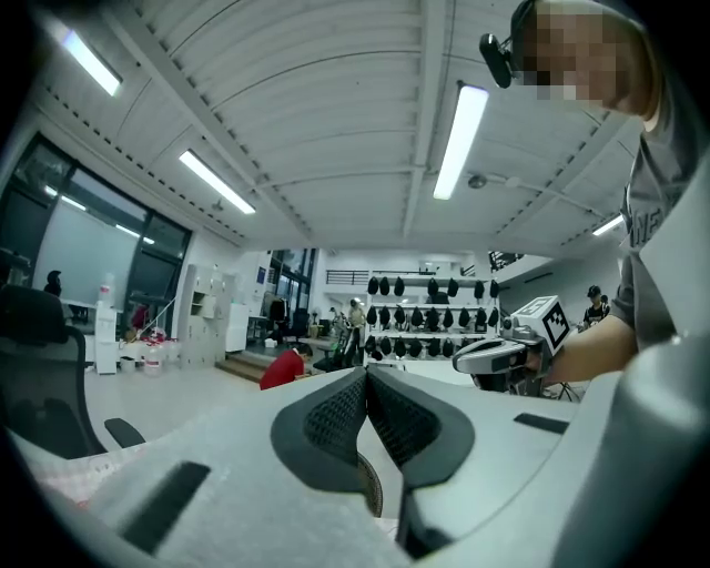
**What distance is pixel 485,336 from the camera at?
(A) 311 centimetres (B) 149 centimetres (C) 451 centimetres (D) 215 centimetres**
(D)

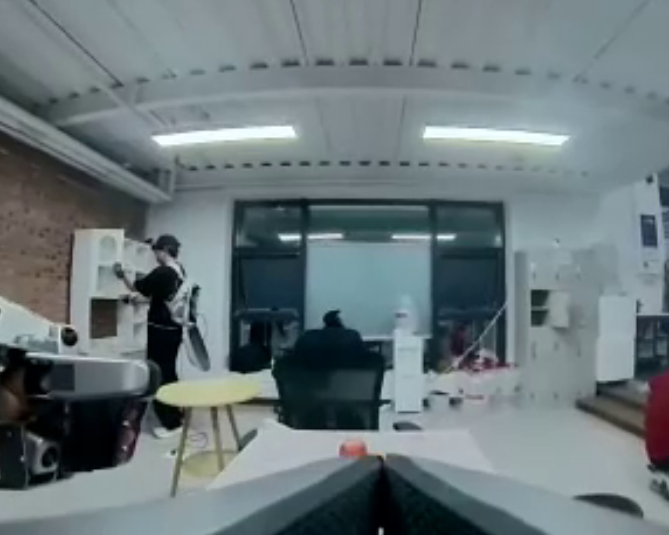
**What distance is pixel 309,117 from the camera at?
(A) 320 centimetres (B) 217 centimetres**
(A)

